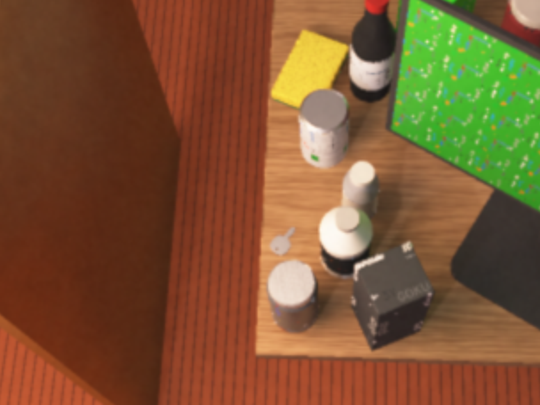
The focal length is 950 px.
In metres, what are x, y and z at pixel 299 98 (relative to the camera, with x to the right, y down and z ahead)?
(0.042, -0.149, 1.362)

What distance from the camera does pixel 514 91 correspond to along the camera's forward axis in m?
0.953

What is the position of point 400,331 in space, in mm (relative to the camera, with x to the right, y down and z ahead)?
(165, 162, 1201)

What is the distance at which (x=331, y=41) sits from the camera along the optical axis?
1392 mm

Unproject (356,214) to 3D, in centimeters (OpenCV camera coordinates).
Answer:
(10.6, 1.4, 116.5)

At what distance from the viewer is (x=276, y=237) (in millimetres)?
1311

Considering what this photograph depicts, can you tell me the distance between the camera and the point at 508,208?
1.300m

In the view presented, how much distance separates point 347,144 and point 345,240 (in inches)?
7.60

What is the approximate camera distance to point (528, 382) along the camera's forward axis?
2047 millimetres

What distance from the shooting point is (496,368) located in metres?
2.062

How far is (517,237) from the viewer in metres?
1.285

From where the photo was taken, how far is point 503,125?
1022 mm

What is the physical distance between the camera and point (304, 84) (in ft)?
4.493
